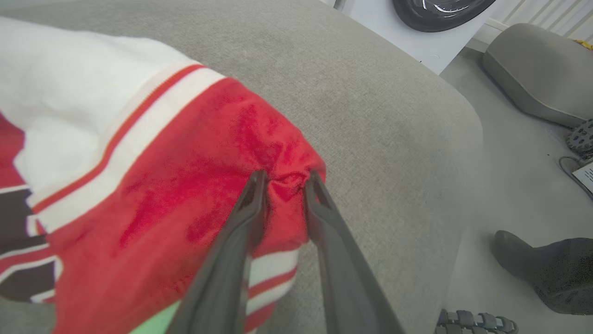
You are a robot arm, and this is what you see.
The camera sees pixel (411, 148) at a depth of 24 centimeters.
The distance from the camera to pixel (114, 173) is 9 centimeters.
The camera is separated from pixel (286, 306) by 13 centimeters.
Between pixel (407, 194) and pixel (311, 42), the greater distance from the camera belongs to pixel (311, 42).
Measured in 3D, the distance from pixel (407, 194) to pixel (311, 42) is 22 centimeters.
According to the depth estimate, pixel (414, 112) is 28 centimeters from the camera.
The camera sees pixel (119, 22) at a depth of 21 centimeters.
